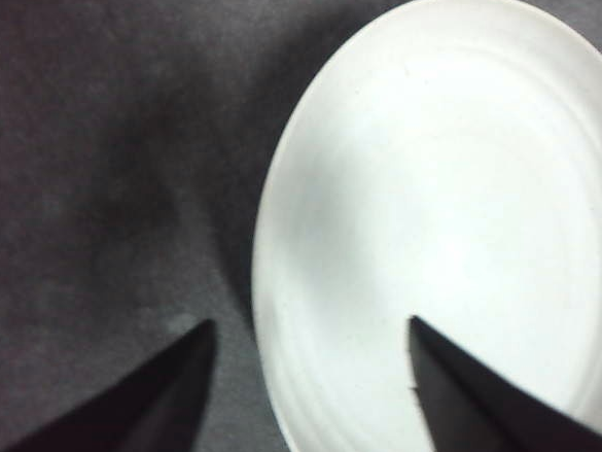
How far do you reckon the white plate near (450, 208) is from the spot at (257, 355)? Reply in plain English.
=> The distance separating the white plate near (450, 208) and the spot at (257, 355) is roughly 99 mm.
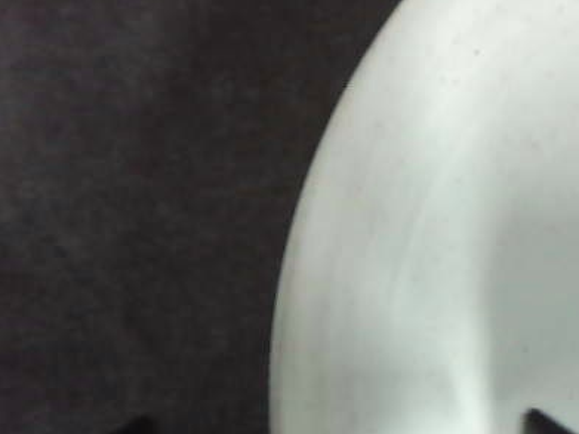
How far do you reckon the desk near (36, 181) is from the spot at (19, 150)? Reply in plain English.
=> The distance separating the desk near (36, 181) and the spot at (19, 150) is roughly 6 mm.
